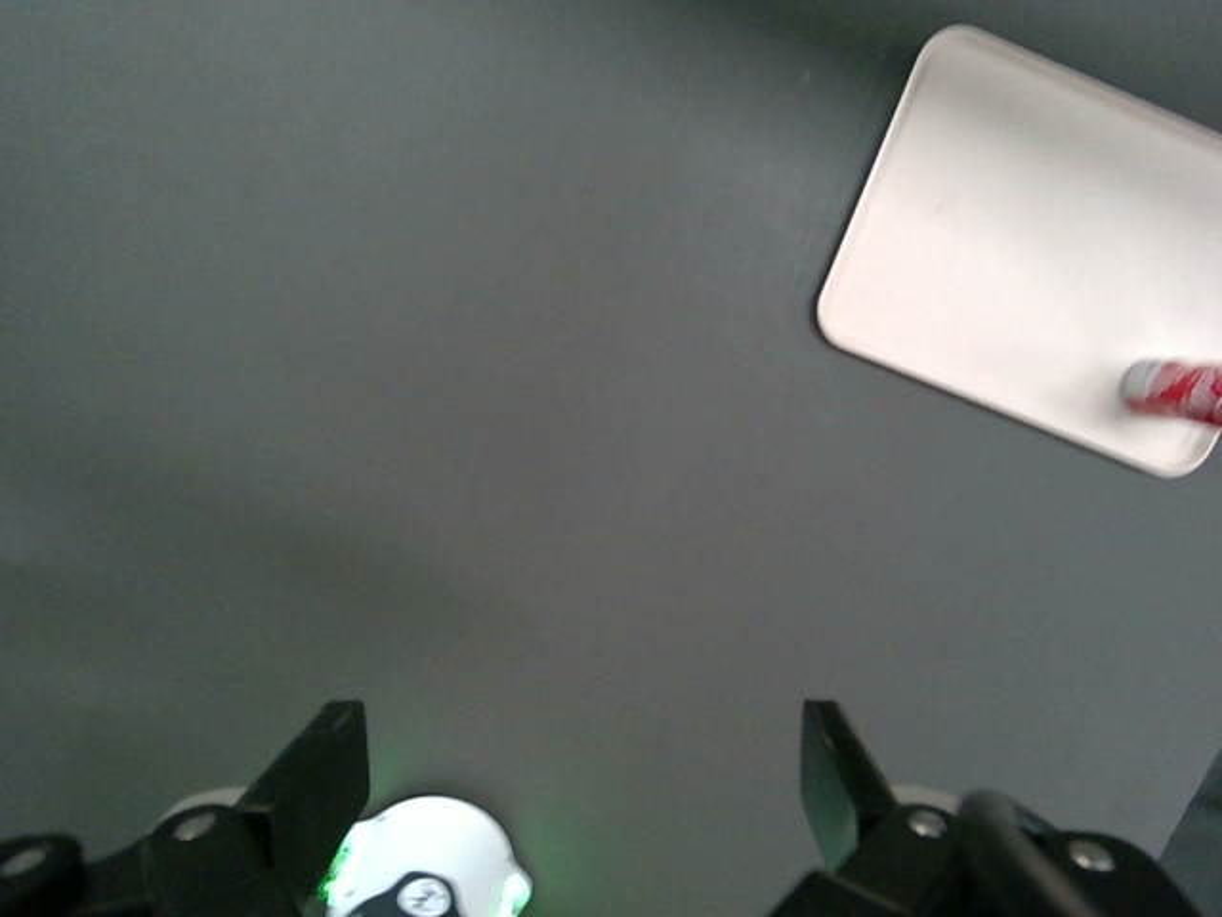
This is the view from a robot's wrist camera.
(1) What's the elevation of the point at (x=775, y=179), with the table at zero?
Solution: approximately 0 centimeters
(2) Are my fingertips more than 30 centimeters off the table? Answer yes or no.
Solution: yes
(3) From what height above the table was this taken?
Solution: approximately 62 centimeters
